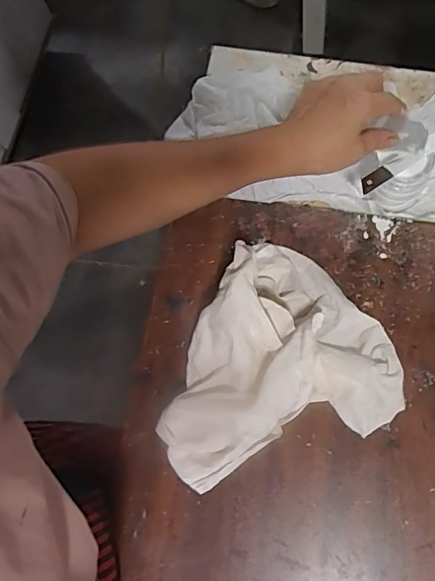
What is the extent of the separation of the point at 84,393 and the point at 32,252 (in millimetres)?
1319

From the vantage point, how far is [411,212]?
0.516 metres

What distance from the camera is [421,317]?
468 mm

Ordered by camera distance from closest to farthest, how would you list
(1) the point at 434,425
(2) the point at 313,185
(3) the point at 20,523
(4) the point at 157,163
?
(3) the point at 20,523, (4) the point at 157,163, (1) the point at 434,425, (2) the point at 313,185

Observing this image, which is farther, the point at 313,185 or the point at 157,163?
the point at 313,185

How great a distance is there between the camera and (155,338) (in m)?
0.516

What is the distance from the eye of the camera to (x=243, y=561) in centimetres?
42.7

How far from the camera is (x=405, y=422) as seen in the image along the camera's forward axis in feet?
1.427

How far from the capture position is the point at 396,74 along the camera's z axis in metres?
0.596

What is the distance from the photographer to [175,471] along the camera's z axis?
45.4cm

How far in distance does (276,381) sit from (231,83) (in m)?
0.413

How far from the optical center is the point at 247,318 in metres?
0.431

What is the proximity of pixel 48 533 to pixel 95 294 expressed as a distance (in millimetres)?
1430

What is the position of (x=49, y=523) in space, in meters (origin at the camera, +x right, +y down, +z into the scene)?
(-0.100, 0.147, 0.294)

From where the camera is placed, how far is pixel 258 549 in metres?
0.426

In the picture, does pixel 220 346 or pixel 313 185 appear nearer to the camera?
pixel 220 346

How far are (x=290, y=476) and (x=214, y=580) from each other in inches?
4.84

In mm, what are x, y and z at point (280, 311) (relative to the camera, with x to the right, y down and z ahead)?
(70, 23, 453)

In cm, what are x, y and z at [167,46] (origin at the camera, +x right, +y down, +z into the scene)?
(-16.9, -100.6, 201.7)

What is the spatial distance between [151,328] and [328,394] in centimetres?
21.1

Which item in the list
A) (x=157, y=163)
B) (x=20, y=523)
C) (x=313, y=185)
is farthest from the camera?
(x=313, y=185)

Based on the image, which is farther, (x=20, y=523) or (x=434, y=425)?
(x=434, y=425)

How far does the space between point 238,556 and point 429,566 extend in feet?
0.616
